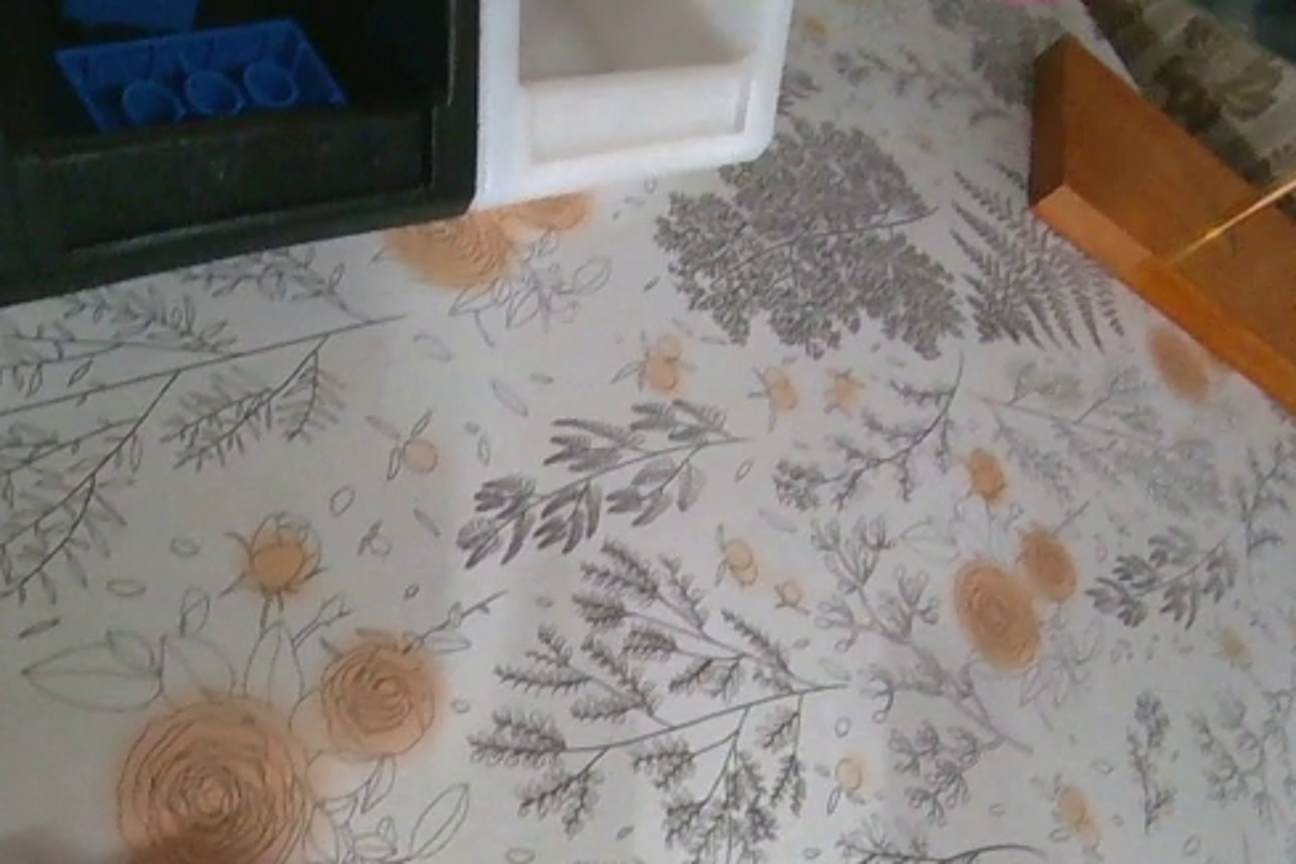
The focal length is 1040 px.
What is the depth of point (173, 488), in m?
0.230
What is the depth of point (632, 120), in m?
0.287
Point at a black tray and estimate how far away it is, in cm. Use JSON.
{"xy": [70, 208], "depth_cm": 19.8}
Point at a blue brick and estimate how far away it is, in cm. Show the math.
Pixel: (263, 67)
Opposite edges: (76, 89), (321, 61)
Span in the image = sqrt((321 - 76)^2 + (89 - 61)^2) = 247 px
True span: about 6.0 cm
Distance = focal length * true span / span in the image = 1040 * 6.0 / 247 = 25.3 cm
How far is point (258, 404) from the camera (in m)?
0.248
